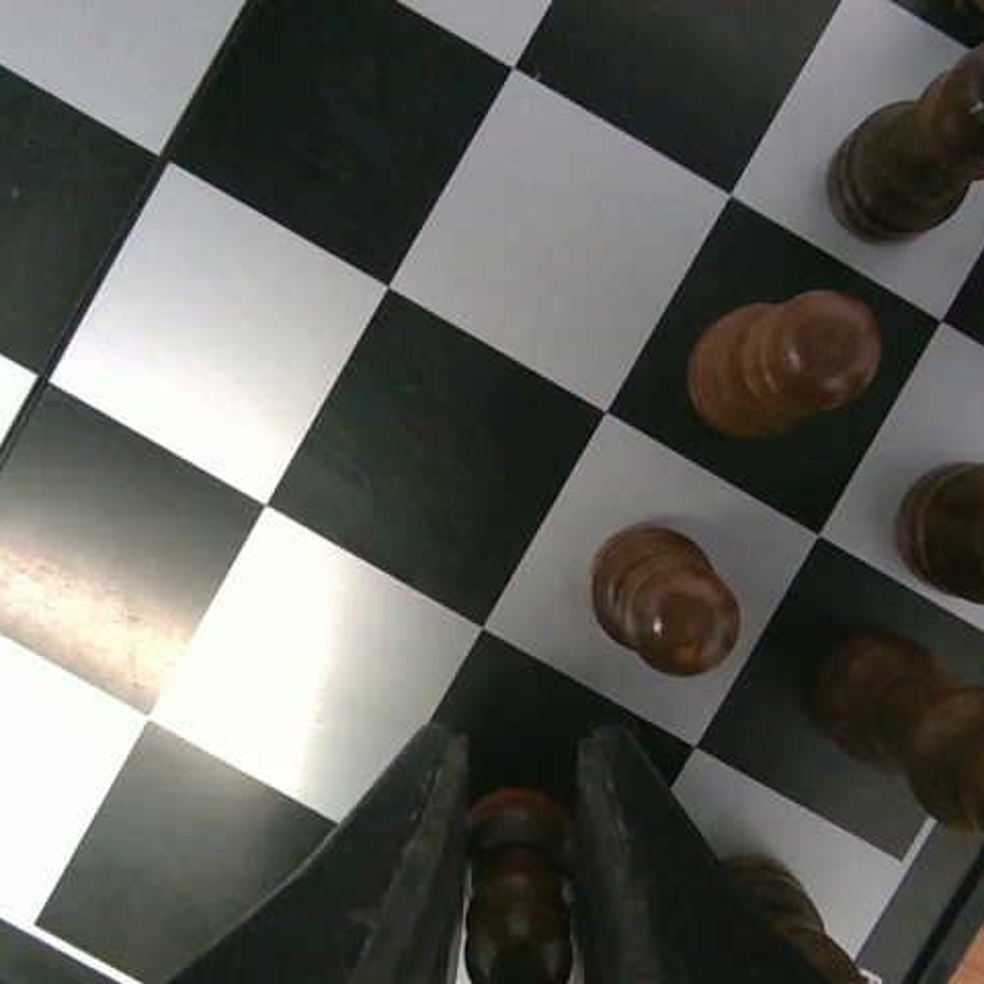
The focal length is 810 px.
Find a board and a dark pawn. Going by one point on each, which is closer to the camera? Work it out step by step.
Board: at (275, 308), depth ≈ 10.1 cm
Dark pawn: at (523, 923), depth ≈ 8.0 cm
Comparison: 8.0 < 10.1
Answer: dark pawn
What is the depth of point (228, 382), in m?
0.101
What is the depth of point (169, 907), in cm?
10.4
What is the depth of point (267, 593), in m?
0.102
